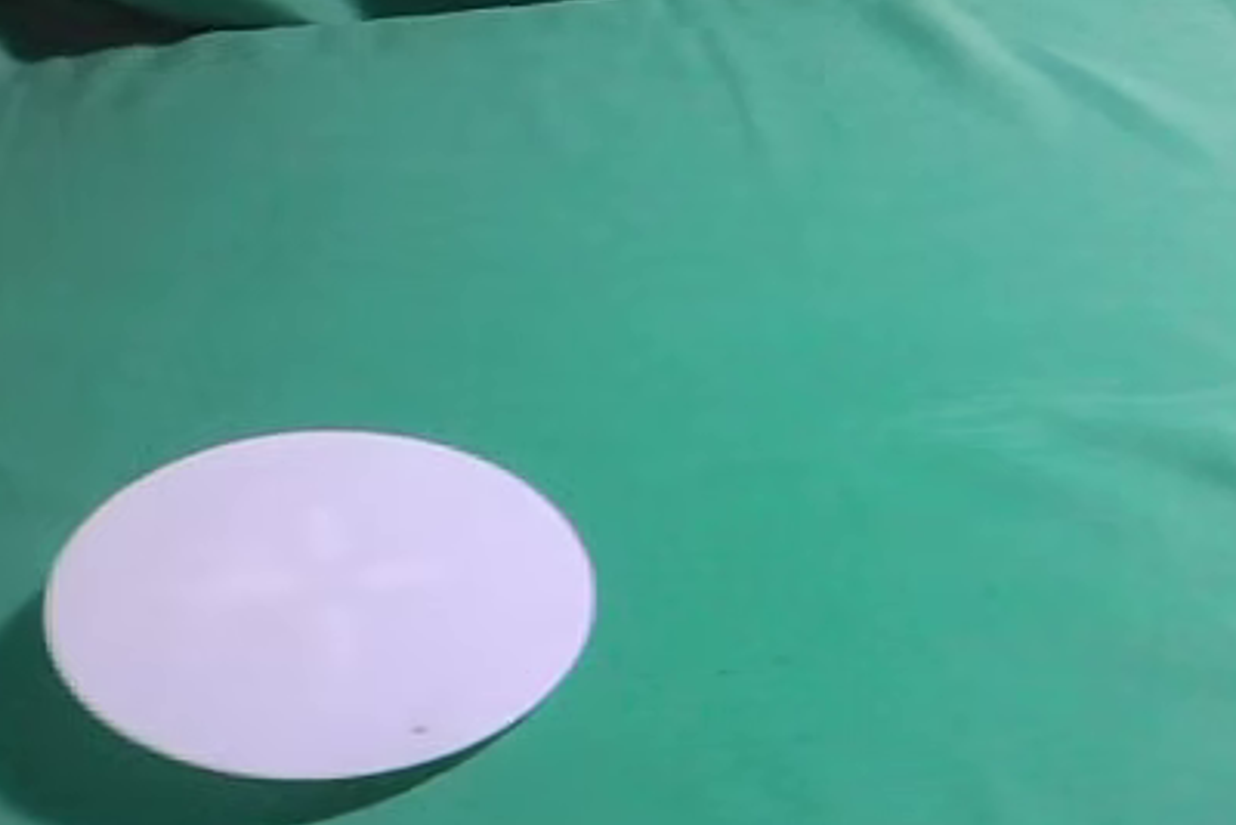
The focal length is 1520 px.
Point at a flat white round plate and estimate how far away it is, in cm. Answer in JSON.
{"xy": [322, 600], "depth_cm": 33.9}
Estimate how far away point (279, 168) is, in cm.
54.0
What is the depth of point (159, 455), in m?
0.40
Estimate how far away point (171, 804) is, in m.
0.30
